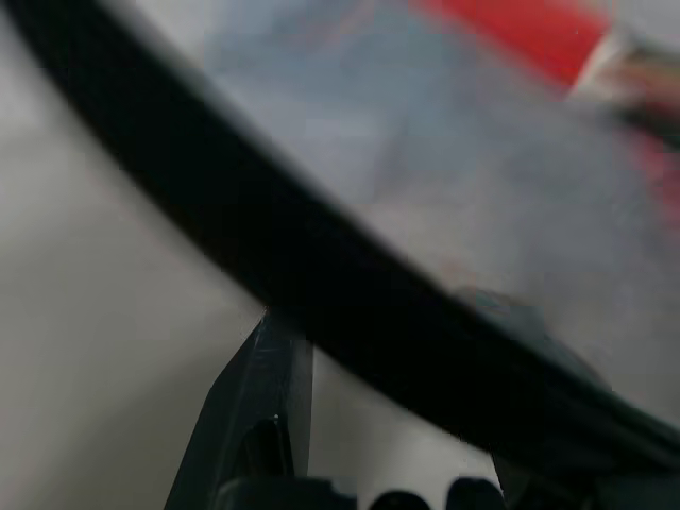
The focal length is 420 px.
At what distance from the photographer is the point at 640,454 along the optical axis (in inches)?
2.63

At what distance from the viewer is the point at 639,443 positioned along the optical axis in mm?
69

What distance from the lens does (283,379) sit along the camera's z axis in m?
0.07

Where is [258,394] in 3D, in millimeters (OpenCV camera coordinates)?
(-13, 22, 66)

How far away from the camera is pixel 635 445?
0.226ft

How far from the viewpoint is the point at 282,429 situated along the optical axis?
0.06 metres

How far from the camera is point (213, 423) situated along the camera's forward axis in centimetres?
6.4

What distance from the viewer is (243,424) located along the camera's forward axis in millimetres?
62

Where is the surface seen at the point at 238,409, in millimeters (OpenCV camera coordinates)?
(-16, 23, 64)

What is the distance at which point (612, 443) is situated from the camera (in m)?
0.07

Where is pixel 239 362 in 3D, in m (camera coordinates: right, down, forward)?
(-0.018, 0.019, 0.073)

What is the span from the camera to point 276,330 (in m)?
0.09
